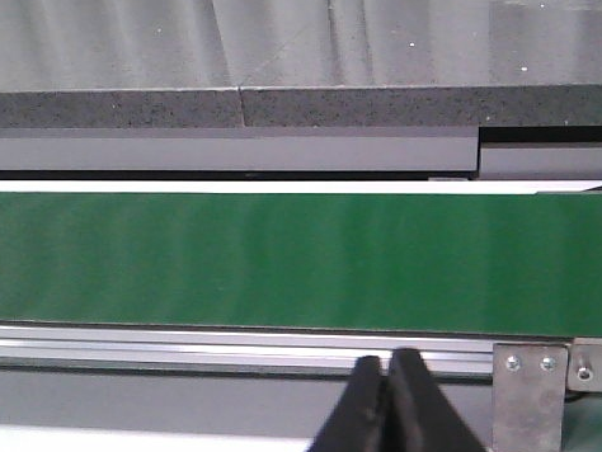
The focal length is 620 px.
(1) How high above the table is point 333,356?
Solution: It's 2 inches up.
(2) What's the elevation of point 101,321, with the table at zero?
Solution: It's 3 inches up.
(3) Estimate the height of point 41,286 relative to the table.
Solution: It's 3 inches up.
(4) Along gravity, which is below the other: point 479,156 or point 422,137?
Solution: Point 479,156 is lower.
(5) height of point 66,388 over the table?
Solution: It's 0 inches up.
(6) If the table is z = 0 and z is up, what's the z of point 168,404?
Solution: It's 0 inches up.
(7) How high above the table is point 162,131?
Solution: Its height is 2 inches.
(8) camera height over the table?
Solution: It's 10 inches up.
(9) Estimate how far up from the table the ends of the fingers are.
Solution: I'd estimate 7 inches.
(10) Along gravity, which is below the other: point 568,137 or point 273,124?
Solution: Point 568,137 is lower.
